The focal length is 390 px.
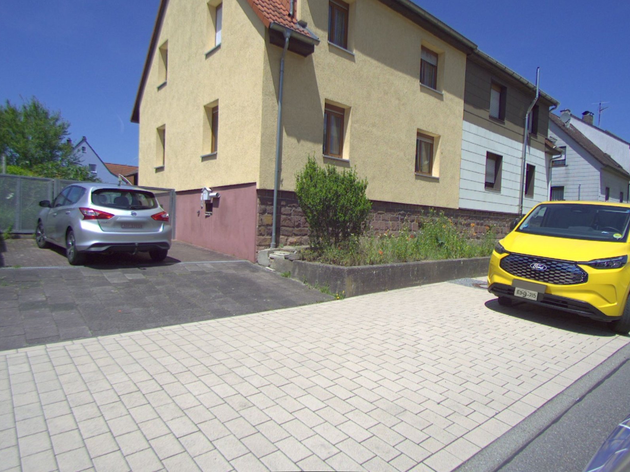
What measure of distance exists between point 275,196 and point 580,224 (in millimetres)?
6083

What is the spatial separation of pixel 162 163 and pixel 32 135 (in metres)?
14.7

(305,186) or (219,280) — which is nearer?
(219,280)

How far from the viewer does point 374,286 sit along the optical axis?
7563 mm

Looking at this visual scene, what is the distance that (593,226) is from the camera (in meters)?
6.51

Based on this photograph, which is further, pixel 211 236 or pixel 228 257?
pixel 211 236

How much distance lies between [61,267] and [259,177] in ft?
13.8

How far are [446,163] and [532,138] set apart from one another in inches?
291

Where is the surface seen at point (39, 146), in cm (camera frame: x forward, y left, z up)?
(2428, 1710, 532)

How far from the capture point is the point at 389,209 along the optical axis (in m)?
12.0

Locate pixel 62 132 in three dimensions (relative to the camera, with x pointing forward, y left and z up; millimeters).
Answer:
(27354, 17649, 6991)

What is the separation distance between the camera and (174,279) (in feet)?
23.1

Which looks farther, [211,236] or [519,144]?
[519,144]

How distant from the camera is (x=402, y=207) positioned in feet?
40.8

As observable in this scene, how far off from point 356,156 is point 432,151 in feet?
13.8

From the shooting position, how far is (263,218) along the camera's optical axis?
9090mm

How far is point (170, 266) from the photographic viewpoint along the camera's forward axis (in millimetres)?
7864

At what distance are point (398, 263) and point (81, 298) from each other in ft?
18.6

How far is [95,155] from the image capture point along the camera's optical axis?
5816cm

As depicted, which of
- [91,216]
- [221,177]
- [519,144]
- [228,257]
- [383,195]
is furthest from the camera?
[519,144]

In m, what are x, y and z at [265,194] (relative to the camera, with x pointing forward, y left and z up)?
(9.12, 1.15, 0.93)

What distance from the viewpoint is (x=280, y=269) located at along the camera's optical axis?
8702 mm

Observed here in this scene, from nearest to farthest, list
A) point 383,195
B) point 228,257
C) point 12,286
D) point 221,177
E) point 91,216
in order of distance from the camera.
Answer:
point 12,286 < point 91,216 < point 228,257 < point 221,177 < point 383,195
